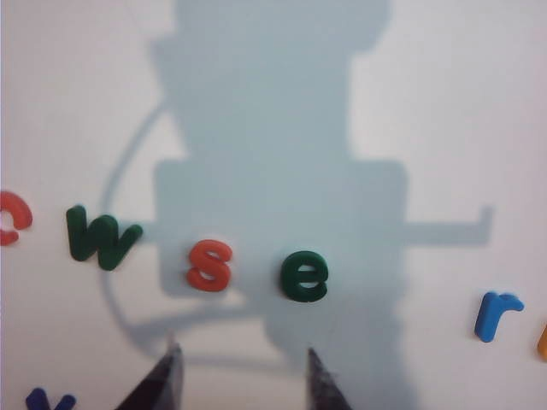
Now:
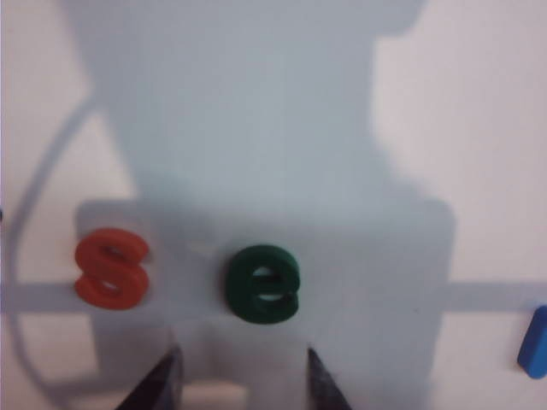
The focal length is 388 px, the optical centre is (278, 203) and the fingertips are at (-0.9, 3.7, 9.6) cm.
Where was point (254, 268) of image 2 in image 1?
[298, 265]
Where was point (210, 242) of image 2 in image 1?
[268, 248]
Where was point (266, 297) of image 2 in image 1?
[306, 285]
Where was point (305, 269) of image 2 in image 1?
[330, 267]
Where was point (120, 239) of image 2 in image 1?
[217, 246]
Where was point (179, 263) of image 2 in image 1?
[250, 262]
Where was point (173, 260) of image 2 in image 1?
[246, 261]
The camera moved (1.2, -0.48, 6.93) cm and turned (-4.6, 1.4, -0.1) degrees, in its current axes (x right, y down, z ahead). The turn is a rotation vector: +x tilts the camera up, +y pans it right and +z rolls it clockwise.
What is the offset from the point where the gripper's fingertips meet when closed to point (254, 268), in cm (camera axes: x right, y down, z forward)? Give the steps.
Match in image 1: (298, 265)
Lens distortion: small
With the camera's turn undone = (298, 265) rotated by (4.6, -1.4, 0.1) degrees = (288, 233)
Disparity in y = 233 − 268 = -35 px
Pixels from centre = 233 − 203 = 30 px
Depth = (focal length × move down − pixels from centre × move ahead) / disparity = (388 × (-0.48) − 30 × 6.93) / (-35) = (-186.24 − 207.9) / (-35) = -394.14 / (-35) = 11.3 cm
Right of the camera = (x − centre x) × depth / focal length = (254 − 278) × 11.3 / 388 = -0.7 cm
Down from the camera = (y − centre y) × depth / focal length = (268 − 203) × 11.3 / 388 = 1.9 cm
From the fingertips = (right, down, depth) − fingertips = (-0.7, 1.9, 11.3) − (-0.9, 3.7, 9.6) = (0.2, -1.8, 1.7) cm
Between the fingers? no
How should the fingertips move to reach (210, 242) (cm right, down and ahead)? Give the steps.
Match in image 1: (268, 248)
Lens distortion: small
With the camera's turn undone = (268, 248) rotated by (4.6, -1.4, 0.1) degrees = (259, 217)
Disparity in x = 259 − 210 = 49 px
Pixels from centre = 259 − 278 = -19 px
Depth = (focal length × move right − pixels from centre × move ahead) / disparity = (388 × 1.2 − (-19) × 6.93) / 49 = (465.6 − (-131.67)) / 49 = 597.27 / 49 = 12.2 cm
Right of the camera = (x − centre x) × depth / focal length = (210 − 278) × 12.2 / 388 = -2.1 cm
Down from the camera = (y − centre y) × depth / focal length = (242 − 203) × 12.2 / 388 = 1.2 cm
From the fingertips = (right, down, depth) − fingertips = (-2.1, 1.2, 12.2) − (-0.9, 3.7, 9.6) = (-1.2, -2.5, 2.6) cm
Between the fingers? no
